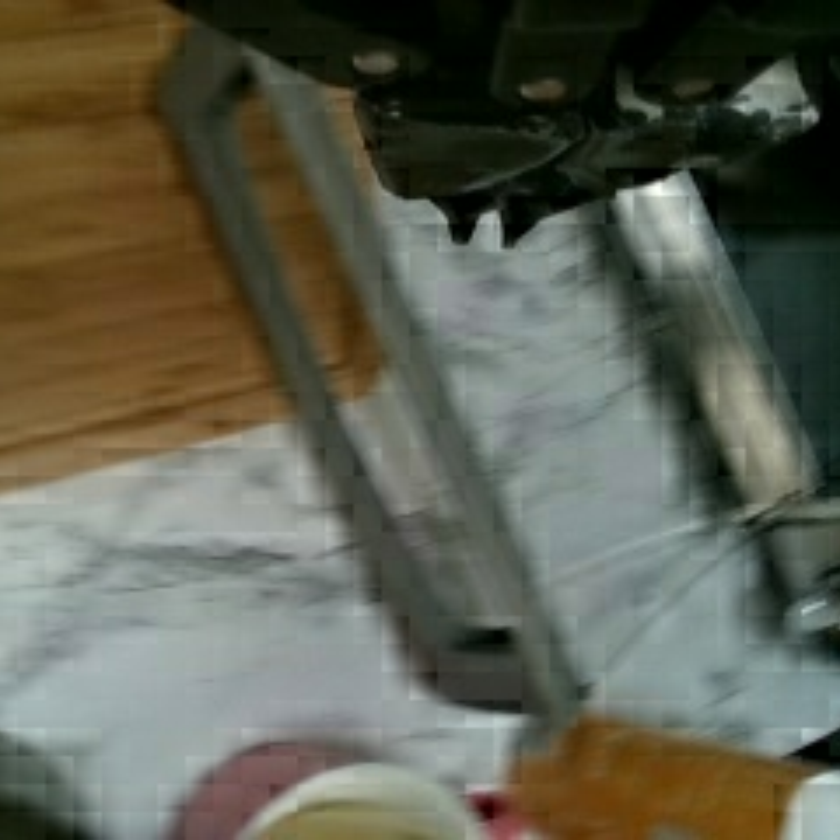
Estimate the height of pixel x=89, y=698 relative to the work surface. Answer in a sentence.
Measured up from the work surface, pixel x=89, y=698 is at 0.0 cm.

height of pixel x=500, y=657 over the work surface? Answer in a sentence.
Relative to the work surface, the height of pixel x=500, y=657 is 7.0 cm.

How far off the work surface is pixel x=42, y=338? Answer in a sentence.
Measured up from the work surface, pixel x=42, y=338 is at 1.7 cm.

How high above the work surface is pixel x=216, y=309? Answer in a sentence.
Relative to the work surface, the height of pixel x=216, y=309 is 1.8 cm.

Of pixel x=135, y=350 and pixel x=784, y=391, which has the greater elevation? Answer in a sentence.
The one that's higher is pixel x=784, y=391.

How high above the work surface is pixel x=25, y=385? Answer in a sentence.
Measured up from the work surface, pixel x=25, y=385 is at 1.7 cm.

